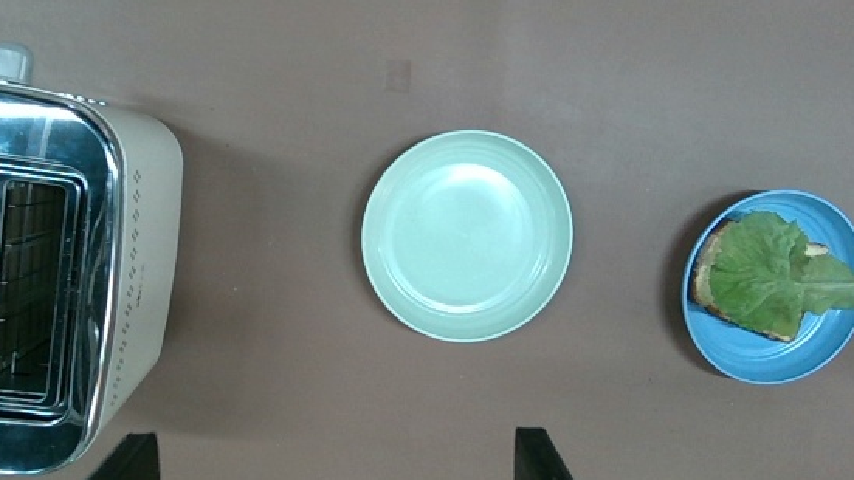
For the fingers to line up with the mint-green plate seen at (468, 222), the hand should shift 0.095 m to the right.
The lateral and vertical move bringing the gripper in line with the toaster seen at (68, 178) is 0.180 m to the left and 0.068 m up.
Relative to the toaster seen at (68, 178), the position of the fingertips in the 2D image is lower.
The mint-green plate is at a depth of 0.571 m.
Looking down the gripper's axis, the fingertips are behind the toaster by 0.209 m.
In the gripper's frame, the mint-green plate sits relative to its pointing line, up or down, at 0.022 m up.
